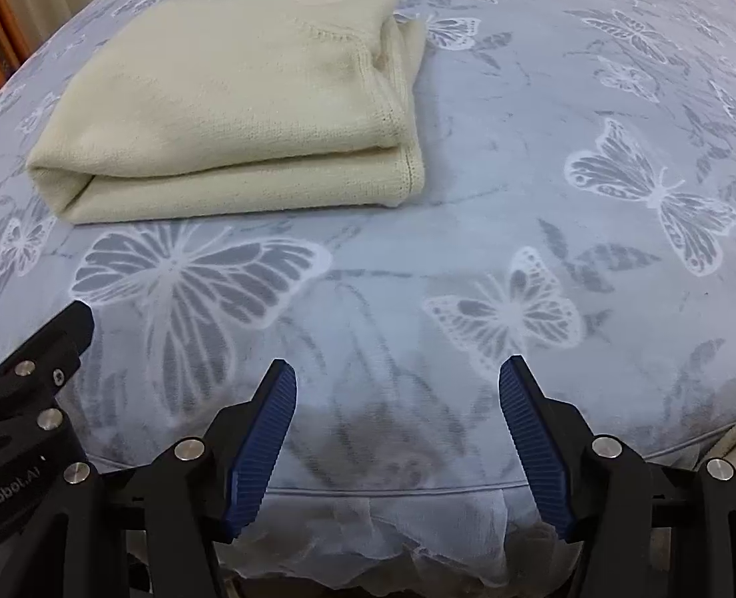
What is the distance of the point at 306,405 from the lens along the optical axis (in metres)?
0.17

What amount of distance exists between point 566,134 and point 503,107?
0.159ft

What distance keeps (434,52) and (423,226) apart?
0.627ft

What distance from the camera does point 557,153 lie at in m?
0.23

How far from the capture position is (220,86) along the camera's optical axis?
0.19 meters

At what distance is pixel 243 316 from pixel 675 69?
0.46 meters

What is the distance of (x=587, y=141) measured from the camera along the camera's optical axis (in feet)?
0.78

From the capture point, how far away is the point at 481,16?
1.115ft

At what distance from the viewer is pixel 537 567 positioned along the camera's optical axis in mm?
136

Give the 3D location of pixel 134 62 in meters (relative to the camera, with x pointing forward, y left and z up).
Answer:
(0.192, 0.146, 0.139)

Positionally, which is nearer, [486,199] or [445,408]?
[445,408]

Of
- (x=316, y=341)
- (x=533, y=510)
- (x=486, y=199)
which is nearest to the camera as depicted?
(x=533, y=510)

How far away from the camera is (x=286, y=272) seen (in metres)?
0.20

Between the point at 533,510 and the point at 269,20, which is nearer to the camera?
the point at 533,510

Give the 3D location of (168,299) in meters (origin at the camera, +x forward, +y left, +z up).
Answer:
(0.197, 0.103, -0.002)

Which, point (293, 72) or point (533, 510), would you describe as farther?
point (293, 72)

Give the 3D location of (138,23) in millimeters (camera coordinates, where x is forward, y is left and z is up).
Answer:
(227, 181, 202)

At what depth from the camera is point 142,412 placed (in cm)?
17.1

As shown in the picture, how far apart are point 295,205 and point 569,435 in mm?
172

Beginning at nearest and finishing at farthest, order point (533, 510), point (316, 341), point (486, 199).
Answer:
point (533, 510) → point (316, 341) → point (486, 199)

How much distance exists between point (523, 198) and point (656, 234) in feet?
0.28

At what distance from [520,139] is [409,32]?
0.14 m

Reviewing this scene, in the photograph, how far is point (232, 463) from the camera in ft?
0.25
